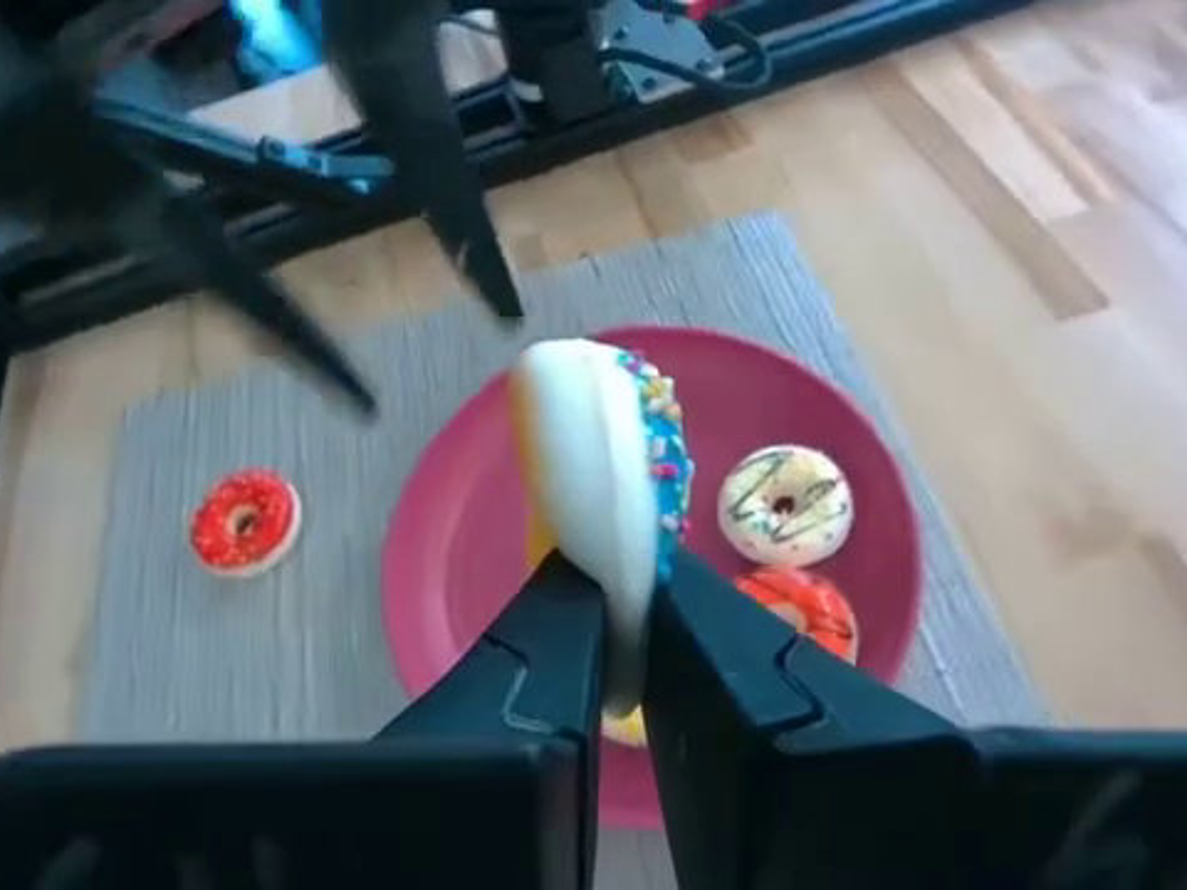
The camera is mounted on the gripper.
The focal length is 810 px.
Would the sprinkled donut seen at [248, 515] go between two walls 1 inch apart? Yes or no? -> no
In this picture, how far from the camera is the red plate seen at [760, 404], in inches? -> 13.0 inches
